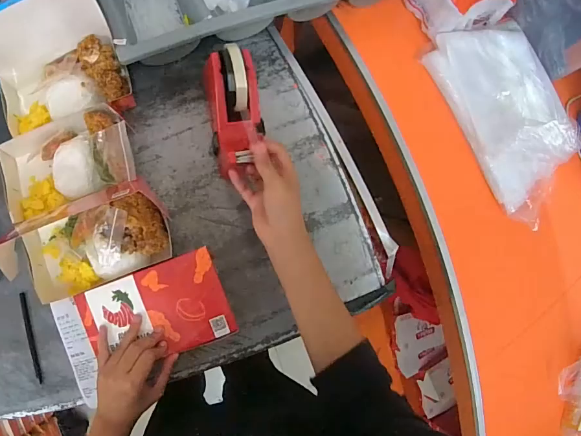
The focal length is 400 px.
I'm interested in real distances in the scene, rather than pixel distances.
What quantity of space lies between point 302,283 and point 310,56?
0.849 m

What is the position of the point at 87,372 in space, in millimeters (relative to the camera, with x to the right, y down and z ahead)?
(-265, 221, 467)

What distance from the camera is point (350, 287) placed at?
552 mm

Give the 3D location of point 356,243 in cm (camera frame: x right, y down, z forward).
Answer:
(9.5, 3.5, 56.1)

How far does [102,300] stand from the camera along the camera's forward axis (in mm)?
431

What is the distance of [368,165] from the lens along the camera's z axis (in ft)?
3.761

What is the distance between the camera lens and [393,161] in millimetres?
626

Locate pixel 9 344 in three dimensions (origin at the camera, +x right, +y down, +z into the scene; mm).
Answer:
(-388, 194, 446)

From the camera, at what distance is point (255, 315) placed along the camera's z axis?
524 millimetres

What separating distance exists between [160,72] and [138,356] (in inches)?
15.82

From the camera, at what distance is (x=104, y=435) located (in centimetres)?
35.6

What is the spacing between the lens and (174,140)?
0.532 meters

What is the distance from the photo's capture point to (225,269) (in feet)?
1.743

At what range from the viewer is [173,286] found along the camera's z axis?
44.8 centimetres

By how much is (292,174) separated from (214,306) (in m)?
0.178
